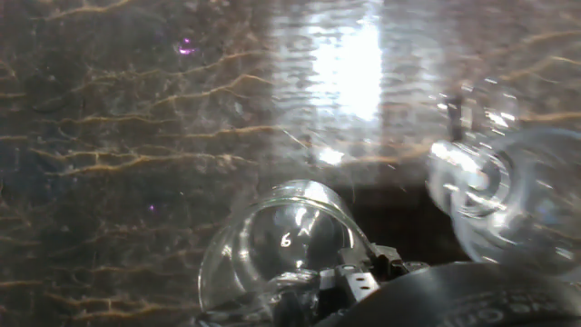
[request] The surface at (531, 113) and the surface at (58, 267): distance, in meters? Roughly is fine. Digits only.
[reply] 0.46
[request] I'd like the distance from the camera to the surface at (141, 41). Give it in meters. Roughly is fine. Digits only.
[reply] 0.38
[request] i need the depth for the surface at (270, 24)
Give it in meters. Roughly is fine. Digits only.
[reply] 0.36
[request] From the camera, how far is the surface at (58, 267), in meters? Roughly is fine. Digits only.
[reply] 0.41
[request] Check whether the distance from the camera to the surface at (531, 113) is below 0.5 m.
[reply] yes
